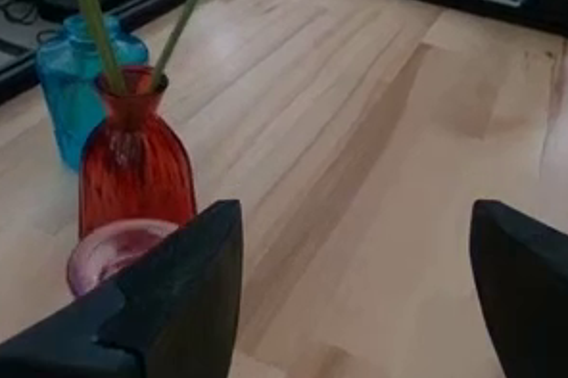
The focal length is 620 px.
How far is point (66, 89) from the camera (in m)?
0.382
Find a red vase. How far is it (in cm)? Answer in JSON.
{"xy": [135, 165], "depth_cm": 32.0}
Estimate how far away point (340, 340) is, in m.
0.325
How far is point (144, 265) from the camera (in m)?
0.078
